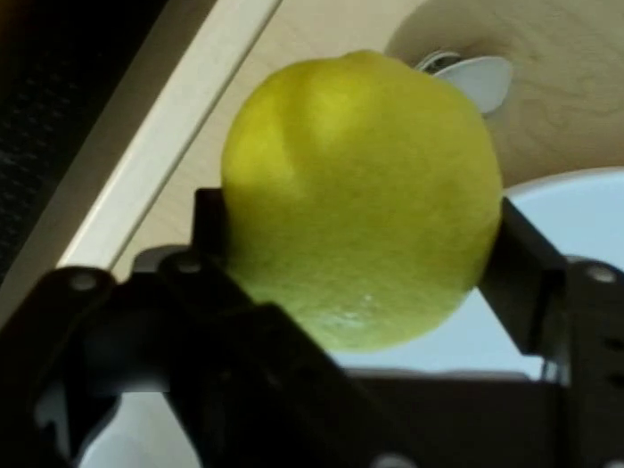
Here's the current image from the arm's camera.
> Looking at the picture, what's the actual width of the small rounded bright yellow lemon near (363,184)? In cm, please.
6.4 centimeters
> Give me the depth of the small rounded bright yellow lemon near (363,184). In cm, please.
14.0 centimeters
